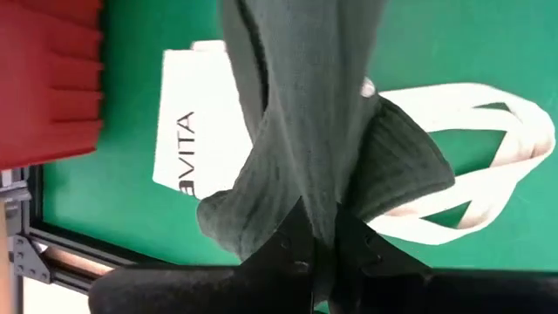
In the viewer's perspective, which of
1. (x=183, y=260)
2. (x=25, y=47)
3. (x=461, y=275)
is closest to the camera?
(x=461, y=275)

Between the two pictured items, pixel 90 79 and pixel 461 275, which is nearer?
pixel 461 275

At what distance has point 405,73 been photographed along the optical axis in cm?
25.9

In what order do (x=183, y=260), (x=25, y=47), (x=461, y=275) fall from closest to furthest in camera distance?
(x=461, y=275), (x=25, y=47), (x=183, y=260)

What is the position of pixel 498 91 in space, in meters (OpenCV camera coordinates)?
(0.191, -0.061, 0.246)

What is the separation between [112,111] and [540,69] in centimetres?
43.3

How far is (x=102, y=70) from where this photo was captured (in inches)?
12.80

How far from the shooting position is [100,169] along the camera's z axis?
0.35m

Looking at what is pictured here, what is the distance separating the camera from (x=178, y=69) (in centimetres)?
28.1

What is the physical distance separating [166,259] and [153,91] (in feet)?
0.69

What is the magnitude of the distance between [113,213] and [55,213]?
0.10 meters

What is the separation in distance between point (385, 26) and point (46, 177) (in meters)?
0.45

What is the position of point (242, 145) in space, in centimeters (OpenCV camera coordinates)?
(-4.0, -1.5, 28.9)

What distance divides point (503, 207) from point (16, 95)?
440 mm

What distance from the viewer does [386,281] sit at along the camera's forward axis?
0.146 feet

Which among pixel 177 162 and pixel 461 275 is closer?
pixel 461 275

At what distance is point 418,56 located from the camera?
0.25 metres

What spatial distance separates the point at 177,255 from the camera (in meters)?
0.36

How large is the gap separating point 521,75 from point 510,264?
182 mm

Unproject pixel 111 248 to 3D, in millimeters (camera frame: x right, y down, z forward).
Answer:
(-225, 116, 369)

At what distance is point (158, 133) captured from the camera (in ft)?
0.98

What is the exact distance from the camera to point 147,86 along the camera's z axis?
1.042ft

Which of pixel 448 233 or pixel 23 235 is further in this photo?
pixel 23 235
